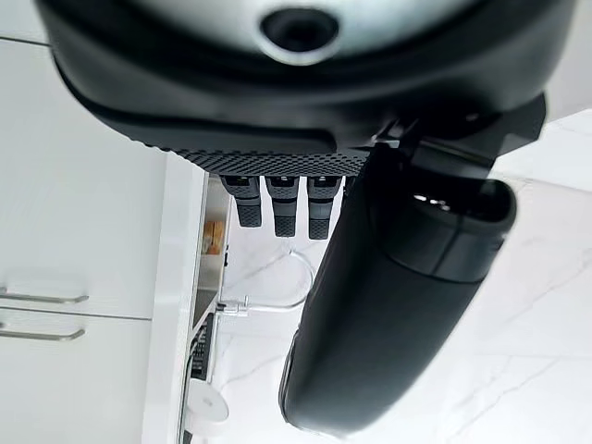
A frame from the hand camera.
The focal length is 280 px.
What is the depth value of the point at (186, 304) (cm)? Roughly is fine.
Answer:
Roughly 43 cm.
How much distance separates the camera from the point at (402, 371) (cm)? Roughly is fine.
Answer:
8 cm from the camera.
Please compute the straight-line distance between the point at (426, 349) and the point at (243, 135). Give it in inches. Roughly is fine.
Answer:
approx 3 in
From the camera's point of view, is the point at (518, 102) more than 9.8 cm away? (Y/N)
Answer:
N
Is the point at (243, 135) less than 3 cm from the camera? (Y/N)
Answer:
N
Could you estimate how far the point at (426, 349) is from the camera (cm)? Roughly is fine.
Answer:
Roughly 7 cm.
